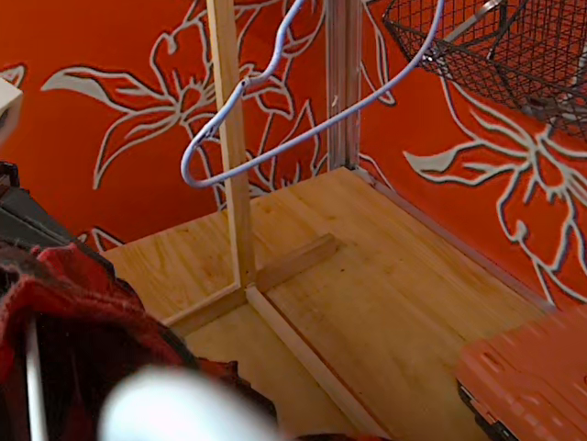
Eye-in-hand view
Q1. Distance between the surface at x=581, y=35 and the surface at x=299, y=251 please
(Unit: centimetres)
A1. 35.8cm.

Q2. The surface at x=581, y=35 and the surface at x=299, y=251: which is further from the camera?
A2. The surface at x=299, y=251.

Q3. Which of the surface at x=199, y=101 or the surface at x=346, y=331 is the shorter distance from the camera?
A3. The surface at x=346, y=331.

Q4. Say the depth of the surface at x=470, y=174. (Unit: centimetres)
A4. 85.7cm.

